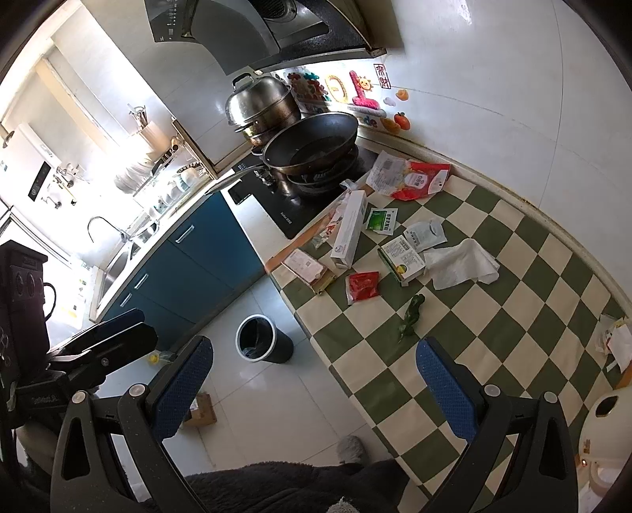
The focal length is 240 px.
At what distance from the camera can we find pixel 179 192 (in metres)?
1.140

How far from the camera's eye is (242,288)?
5.494 ft

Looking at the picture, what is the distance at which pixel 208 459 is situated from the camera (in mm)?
1146

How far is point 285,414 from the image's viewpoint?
3.862ft

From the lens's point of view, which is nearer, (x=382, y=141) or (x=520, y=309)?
(x=520, y=309)

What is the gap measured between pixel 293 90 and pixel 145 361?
192.2 cm

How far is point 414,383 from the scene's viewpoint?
1.268 ft

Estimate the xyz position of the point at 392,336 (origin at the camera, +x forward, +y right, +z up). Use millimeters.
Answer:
(453, 149, -130)

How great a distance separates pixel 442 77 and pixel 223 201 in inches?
45.47

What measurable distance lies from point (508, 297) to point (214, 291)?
157.4cm

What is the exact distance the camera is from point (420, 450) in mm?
315

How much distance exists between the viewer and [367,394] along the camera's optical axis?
1.354ft

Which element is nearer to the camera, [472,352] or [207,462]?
[472,352]

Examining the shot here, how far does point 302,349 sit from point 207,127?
1.285 metres

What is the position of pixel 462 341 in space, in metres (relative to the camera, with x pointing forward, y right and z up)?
(0.385, 0.270, -0.134)

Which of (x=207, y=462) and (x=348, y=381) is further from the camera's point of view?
(x=207, y=462)

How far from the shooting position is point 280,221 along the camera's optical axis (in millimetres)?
758

